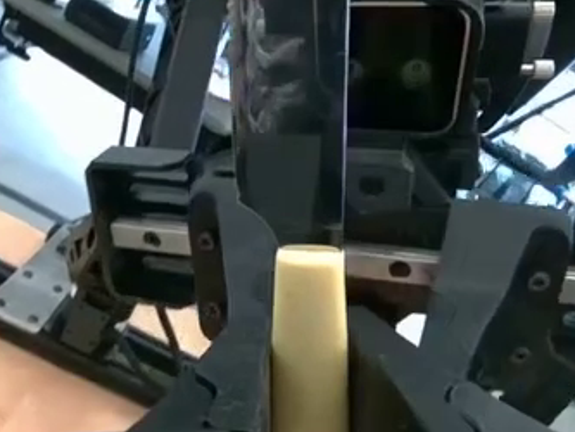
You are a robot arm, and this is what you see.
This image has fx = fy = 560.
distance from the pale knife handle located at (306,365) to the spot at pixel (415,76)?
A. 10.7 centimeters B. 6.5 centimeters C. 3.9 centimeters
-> A. 10.7 centimeters
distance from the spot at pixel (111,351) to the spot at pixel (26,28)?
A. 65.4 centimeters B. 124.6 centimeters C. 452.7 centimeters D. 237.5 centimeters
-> A. 65.4 centimeters
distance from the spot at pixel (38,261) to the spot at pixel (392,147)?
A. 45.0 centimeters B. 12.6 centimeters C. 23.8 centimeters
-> A. 45.0 centimeters
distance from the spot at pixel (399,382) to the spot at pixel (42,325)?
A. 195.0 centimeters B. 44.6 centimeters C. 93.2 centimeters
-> B. 44.6 centimeters
